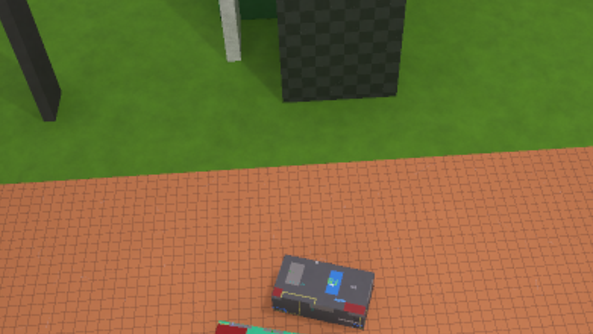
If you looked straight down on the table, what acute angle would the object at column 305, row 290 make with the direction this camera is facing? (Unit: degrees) 73
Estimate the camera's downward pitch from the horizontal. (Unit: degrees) 50
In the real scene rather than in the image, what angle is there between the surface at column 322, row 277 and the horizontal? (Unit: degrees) 0
